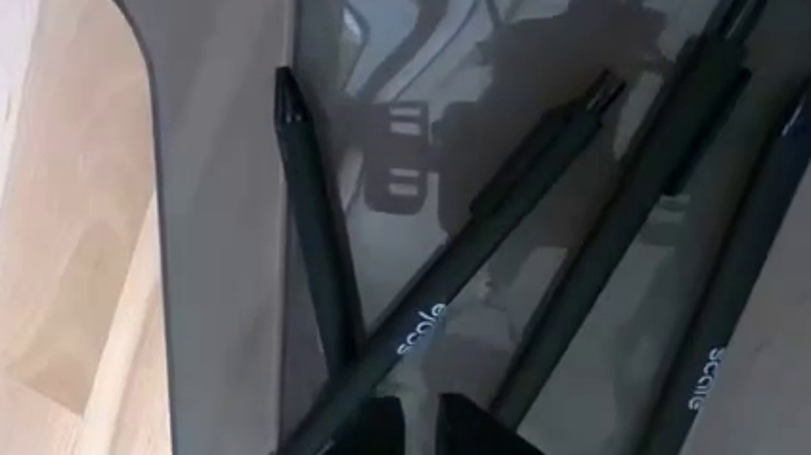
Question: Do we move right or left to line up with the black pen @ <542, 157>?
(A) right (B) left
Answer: (A)

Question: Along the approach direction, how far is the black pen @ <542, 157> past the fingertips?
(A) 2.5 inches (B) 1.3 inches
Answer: (A)

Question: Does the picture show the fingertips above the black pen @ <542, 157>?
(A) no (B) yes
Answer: (A)

